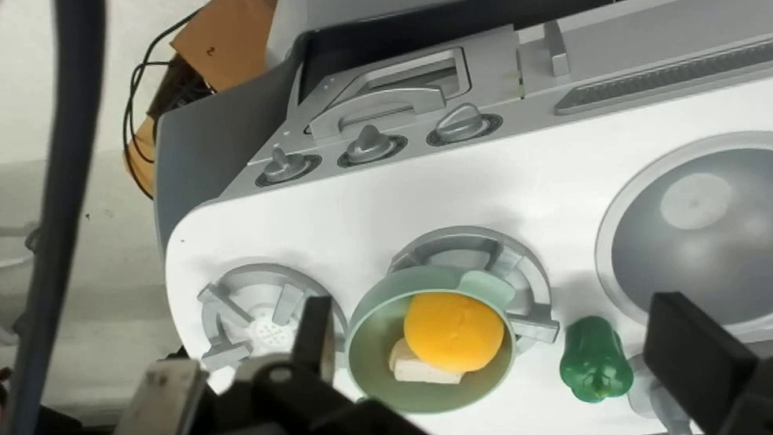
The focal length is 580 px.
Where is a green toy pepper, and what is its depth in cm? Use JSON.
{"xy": [595, 358], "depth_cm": 41.0}
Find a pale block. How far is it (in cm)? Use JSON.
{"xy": [425, 369], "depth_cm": 41.5}
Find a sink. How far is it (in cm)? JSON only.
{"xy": [729, 232], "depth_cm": 41.1}
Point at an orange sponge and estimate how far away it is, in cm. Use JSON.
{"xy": [453, 330], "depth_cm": 37.8}
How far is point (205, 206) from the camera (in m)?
0.461
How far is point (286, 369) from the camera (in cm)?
11.6
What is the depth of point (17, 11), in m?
1.280
